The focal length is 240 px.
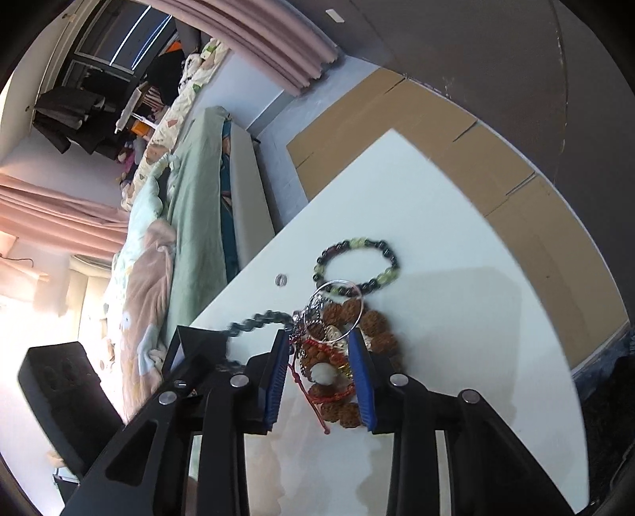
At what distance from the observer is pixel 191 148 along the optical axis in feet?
2.904

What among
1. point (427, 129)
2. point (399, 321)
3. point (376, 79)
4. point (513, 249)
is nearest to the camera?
point (399, 321)

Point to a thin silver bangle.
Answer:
(337, 302)

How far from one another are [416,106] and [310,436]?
997 millimetres

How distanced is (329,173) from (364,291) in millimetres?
843

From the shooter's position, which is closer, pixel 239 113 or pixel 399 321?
pixel 399 321

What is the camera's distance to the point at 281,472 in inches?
7.47

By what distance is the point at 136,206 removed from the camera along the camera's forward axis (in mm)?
808

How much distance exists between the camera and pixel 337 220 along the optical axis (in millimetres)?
219

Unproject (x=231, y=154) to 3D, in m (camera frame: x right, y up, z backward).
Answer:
(-0.395, 0.540, -0.988)

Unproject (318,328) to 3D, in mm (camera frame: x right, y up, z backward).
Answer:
(1, -44, -189)

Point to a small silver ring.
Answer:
(281, 279)

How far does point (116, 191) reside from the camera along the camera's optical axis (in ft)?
5.244

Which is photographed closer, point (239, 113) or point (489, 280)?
point (489, 280)

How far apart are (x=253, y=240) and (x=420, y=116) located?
0.733 meters

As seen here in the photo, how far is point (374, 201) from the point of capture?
7.69 inches

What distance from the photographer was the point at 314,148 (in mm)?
1025

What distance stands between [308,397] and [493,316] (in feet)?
0.475

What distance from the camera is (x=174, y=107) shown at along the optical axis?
1.112m
